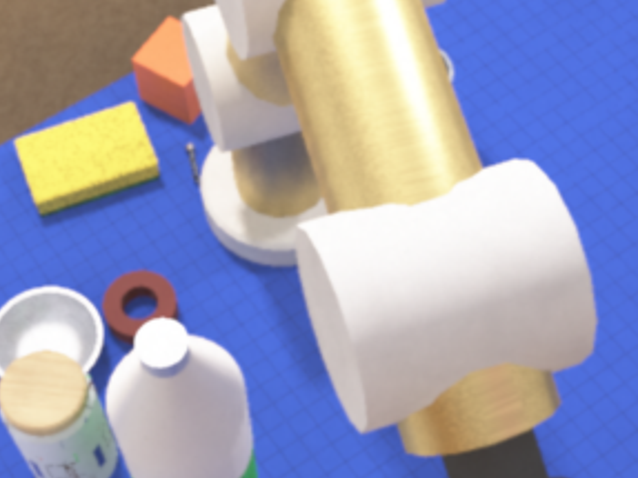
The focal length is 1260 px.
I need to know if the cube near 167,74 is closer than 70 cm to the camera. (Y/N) N
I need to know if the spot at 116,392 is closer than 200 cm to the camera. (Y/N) Y
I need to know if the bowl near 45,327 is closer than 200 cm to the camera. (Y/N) Y
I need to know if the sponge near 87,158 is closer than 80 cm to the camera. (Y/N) N
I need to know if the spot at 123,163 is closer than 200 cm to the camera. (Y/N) Y
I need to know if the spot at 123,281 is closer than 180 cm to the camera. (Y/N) Y
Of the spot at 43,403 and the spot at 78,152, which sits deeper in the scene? spot at 78,152
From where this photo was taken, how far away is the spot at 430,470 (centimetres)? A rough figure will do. 100
